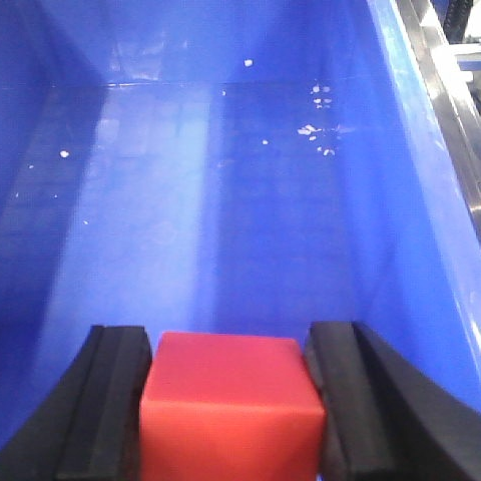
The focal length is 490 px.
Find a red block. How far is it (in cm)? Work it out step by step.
Pixel: (231, 408)
Edges: (140, 406), (322, 406)
Apparent size = 322 − 140 = 182 px
Real size ≈ 3.3 cm
Depth = focal length × real size ÷ apparent size = 490 × 3.3 ÷ 182 = 8.9 cm
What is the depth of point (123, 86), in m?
0.581
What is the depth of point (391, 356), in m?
0.095
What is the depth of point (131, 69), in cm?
56.7
